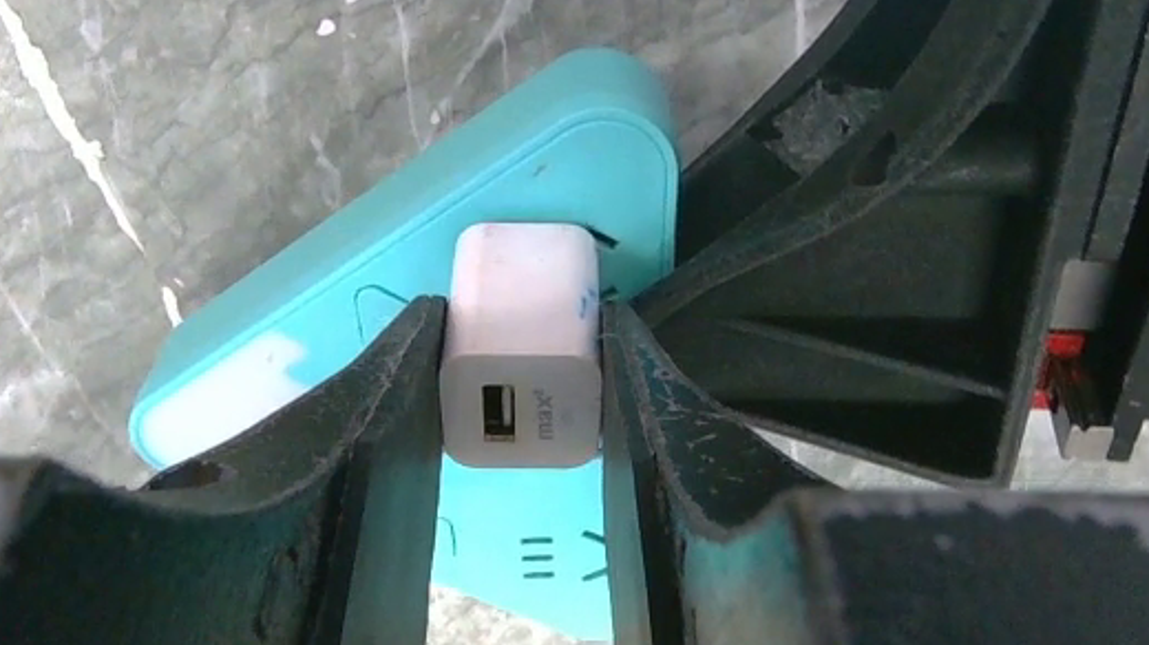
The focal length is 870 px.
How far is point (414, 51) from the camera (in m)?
0.223
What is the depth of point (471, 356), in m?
0.128
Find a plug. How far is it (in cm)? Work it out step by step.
Pixel: (520, 316)
Edge pixels: (520, 224), (520, 467)
Size in the image = 467 − 224 = 243 px
True size ≈ 4.1 cm
Distance = focal length × true size / size in the image = 870 × 4.1 / 243 = 14.7 cm
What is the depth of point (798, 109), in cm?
17.2
